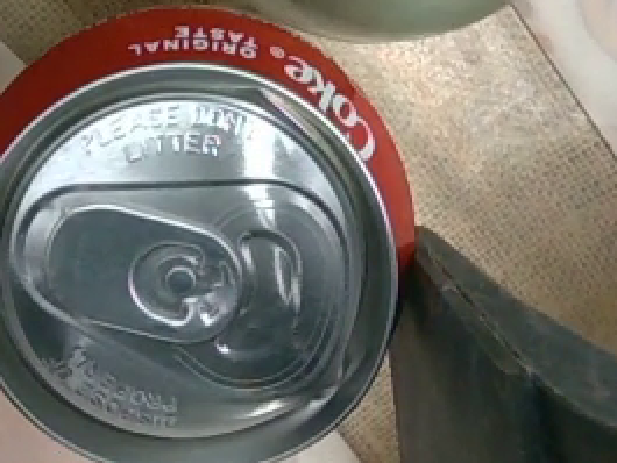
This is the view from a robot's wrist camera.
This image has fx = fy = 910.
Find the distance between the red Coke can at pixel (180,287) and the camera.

121 mm

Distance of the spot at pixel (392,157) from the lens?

128 mm

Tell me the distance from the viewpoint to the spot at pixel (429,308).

117 mm

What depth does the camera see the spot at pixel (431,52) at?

245 mm

